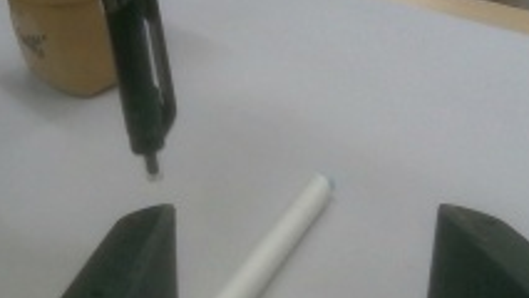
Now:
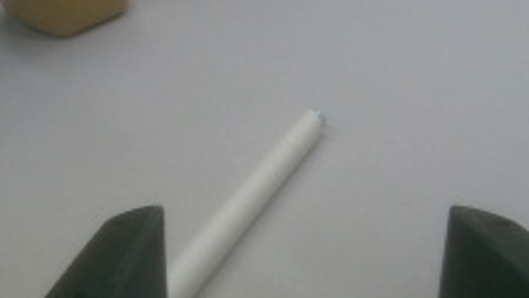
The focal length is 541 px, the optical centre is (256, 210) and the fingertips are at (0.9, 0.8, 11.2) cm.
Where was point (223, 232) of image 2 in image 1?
out of view
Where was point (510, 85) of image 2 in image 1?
[508, 147]
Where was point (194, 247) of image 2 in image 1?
out of view
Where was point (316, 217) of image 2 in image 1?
[325, 279]
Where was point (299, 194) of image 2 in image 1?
[309, 257]
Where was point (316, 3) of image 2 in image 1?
[326, 65]
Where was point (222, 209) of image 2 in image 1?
[235, 275]
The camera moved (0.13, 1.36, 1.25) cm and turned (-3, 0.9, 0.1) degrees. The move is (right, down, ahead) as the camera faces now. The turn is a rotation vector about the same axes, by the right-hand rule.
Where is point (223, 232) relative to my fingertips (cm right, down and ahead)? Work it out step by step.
Same point in image 1: out of view, so can't triangulate
Depth by eye ≈ 18.7 cm
Right of the camera = (x − centre x) × depth ÷ focal length = (223 − 256) × 18.7 ÷ 541 = -1.1 cm
Down from the camera = (y − centre y) × depth ÷ focal length = (232 − 210) × 18.7 ÷ 541 = 0.8 cm
From the fingertips = (right, down, depth) − fingertips = (-1.1, 0.8, 18.7) − (0.9, 0.8, 11.2) = (-2.0, 0.0, 7.5) cm
Between the fingers? no
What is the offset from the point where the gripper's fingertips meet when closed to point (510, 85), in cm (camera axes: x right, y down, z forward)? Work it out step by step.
Same point in image 1: (508, 147)
Lens distortion: small
Without the rotation = (508, 147) rotated by (3, -0.9, -0.1) degrees = (499, 118)
Parallax in y = 118 − 85 = 33 px
Pixels from centre = 118 − 210 = -92 px
Depth = (focal length × move down − pixels from centre × move ahead) ÷ parallax = (541 × 1.36 − (-92) × 1.25) ÷ 33 = (735.76 − (-115)) ÷ 33 = 850.76 ÷ 33 = 25.8 cm
Right of the camera = (x − centre x) × depth ÷ focal length = (510 − 256) × 25.8 ÷ 541 = 12.1 cm
Down from the camera = (y − centre y) × depth ÷ focal length = (85 − 210) × 25.8 ÷ 541 = -6.0 cm
From the fingertips = (right, down, depth) − fingertips = (12.1, -6.0, 25.8) − (0.9, 0.8, 11.2) = (11.2, -6.8, 14.6) cm
Between the fingers? no
